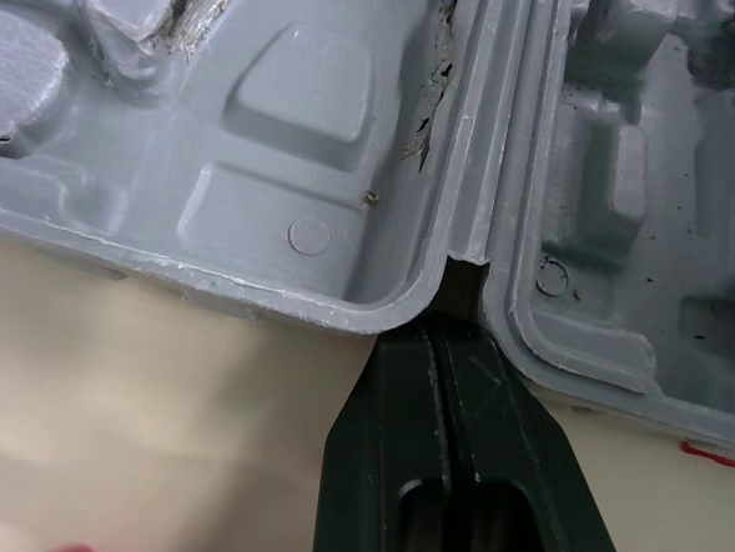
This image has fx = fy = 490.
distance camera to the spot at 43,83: 8.6 cm
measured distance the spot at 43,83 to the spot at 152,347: 5.1 cm
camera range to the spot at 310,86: 10.7 cm
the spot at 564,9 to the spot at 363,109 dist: 4.6 cm
